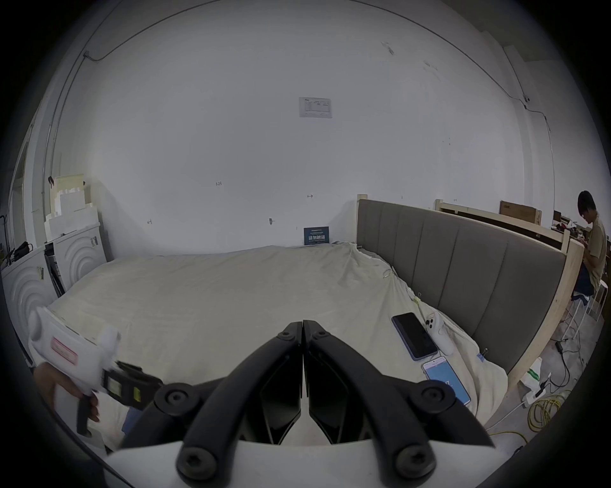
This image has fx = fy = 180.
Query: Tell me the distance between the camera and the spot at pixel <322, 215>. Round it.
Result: The camera is 124 centimetres from the spot at pixel <322, 215>.
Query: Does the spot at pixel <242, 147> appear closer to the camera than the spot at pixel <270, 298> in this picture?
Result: No.
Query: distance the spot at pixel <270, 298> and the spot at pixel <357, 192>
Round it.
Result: approx 96 centimetres
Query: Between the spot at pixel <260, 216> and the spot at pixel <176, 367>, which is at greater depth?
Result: The spot at pixel <260, 216> sits farther back.
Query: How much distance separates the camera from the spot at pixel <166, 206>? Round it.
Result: The camera is 105 centimetres from the spot at pixel <166, 206>.
